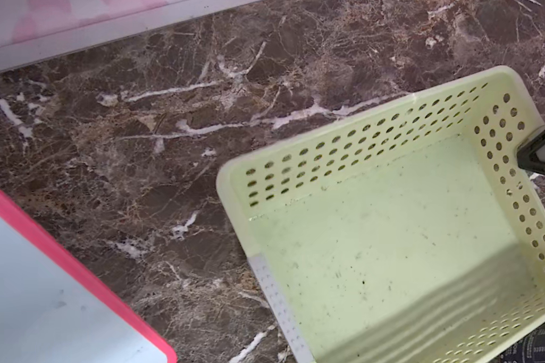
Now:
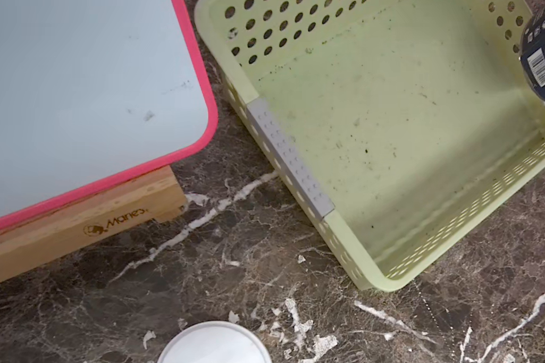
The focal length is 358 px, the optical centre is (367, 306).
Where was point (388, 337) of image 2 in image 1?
out of view
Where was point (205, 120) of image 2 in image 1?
[164, 362]
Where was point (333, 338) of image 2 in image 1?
out of view
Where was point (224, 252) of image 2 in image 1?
out of view
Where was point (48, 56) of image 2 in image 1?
out of view
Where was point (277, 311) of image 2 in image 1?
out of view
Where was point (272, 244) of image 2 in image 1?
out of view
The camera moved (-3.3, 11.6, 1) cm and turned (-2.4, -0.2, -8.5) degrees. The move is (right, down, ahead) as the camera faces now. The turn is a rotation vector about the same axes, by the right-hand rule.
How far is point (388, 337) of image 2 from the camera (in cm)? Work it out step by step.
Match in image 1: out of view, so can't triangulate
Depth ≈ 32.2 cm
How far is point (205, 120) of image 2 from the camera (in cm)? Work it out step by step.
Match in image 1: (164, 362)
Lens distortion: small, but non-square pixels can throw off triangulation
Depth ≈ 22.9 cm
